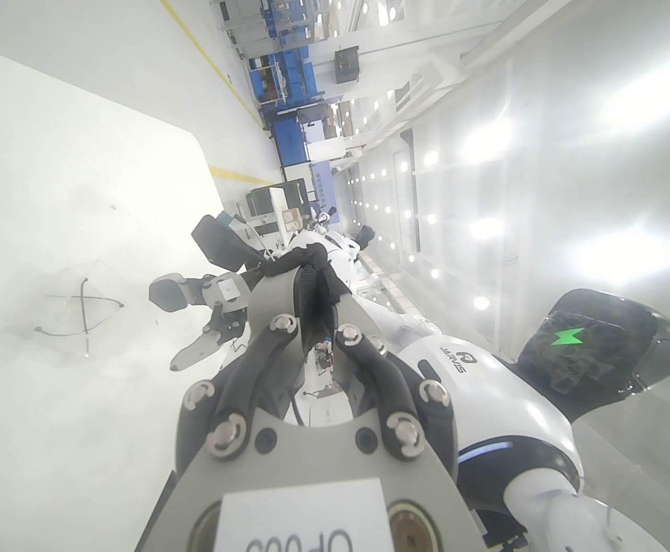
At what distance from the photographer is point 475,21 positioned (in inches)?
156.00

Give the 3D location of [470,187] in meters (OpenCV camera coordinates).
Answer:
(2.897, -1.687, 4.556)

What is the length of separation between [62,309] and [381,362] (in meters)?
0.396

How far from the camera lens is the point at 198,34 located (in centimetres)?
273.5

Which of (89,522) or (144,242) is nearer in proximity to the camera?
(89,522)

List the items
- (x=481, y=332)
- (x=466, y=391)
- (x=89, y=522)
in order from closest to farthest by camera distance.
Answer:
(x=89, y=522) < (x=466, y=391) < (x=481, y=332)

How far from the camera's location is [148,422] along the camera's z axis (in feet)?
1.198

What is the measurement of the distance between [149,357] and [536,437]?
626 millimetres

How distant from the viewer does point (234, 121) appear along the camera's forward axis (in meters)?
3.446

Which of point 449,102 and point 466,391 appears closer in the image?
point 466,391

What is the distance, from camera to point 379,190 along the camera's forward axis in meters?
6.472

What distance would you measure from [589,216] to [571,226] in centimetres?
21.2

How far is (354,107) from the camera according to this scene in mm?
6075

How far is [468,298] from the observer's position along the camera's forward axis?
510.7cm

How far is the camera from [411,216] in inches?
243.10

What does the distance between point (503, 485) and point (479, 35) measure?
20.915 feet

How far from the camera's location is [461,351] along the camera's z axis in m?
0.475

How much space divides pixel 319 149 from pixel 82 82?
5415 millimetres

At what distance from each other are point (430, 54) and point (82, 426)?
20.833 ft

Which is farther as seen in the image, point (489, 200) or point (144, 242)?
point (489, 200)

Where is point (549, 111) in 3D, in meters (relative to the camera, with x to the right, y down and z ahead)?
(3.167, -2.279, 3.257)

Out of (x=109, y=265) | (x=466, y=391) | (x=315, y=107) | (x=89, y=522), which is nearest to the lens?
(x=89, y=522)

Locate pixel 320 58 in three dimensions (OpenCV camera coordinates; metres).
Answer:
(-0.034, -4.181, 4.528)
